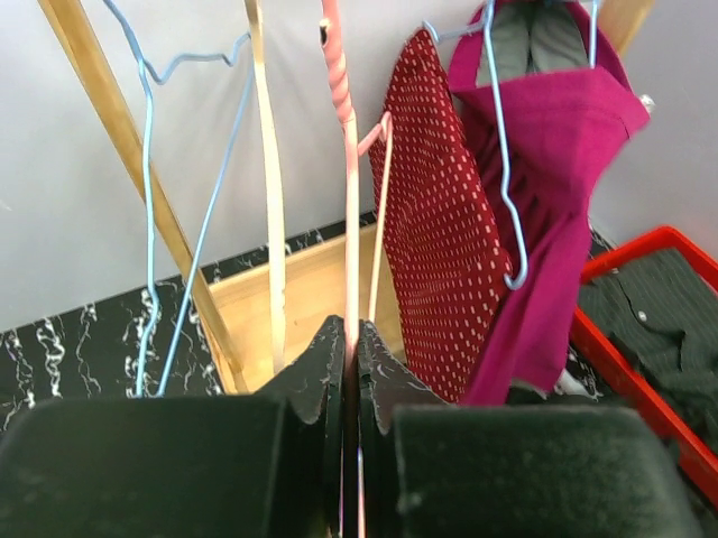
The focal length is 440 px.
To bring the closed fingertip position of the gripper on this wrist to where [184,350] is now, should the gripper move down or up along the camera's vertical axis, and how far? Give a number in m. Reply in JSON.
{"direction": "down", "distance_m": 0.103}

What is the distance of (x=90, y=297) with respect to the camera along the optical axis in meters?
0.72

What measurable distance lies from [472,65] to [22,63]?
19.69 inches

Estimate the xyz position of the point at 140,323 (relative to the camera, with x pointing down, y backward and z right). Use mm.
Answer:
(83, -717, -362)

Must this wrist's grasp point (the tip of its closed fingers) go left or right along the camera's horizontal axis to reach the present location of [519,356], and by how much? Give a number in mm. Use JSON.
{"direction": "right", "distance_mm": 172}

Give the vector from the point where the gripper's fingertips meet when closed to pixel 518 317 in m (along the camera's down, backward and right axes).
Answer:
(0.024, -0.271, 0.154)

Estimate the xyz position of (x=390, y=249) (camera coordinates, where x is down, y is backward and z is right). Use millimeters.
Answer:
(-34, -632, 44)

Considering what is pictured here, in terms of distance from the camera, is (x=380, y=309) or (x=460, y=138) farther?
(x=380, y=309)

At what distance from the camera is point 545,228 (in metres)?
0.43

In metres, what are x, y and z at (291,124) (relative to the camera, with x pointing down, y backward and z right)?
(-0.217, -0.639, -0.102)

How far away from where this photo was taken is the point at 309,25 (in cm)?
53.6

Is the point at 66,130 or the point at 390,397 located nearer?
the point at 390,397

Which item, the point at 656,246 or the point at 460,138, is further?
the point at 656,246

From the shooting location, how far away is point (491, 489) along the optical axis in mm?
37

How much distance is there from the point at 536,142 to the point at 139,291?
661 mm

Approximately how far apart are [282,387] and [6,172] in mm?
598

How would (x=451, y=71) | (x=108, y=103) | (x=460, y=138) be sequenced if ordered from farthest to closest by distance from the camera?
(x=451, y=71) > (x=460, y=138) > (x=108, y=103)

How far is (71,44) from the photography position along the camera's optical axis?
238 millimetres

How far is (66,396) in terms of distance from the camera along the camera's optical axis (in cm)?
64.2

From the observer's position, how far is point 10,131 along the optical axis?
47.8 cm

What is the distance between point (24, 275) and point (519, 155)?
69.6cm

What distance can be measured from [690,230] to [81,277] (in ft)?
3.35

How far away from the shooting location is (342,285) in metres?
0.77

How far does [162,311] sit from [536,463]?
0.78 metres

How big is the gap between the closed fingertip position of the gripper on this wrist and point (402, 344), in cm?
56.2

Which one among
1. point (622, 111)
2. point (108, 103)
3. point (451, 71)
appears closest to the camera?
point (108, 103)

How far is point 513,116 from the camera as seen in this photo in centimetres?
45.3
